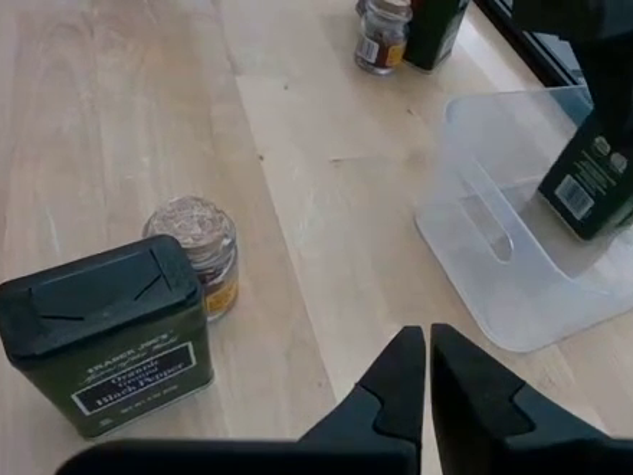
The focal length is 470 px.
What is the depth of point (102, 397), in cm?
17.4
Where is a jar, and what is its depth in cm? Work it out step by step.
Pixel: (384, 51)
Opposite edges: (360, 31), (406, 40)
Size in the image = sqrt((406 - 360)**2 + (40 - 31)**2) = 47 px
Physical size ~ 3.9 cm
Depth = focal length * physical size / size in the image = 470 * 3.9 / 47 = 39.0 cm
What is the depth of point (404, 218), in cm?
31.6
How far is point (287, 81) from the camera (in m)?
0.37
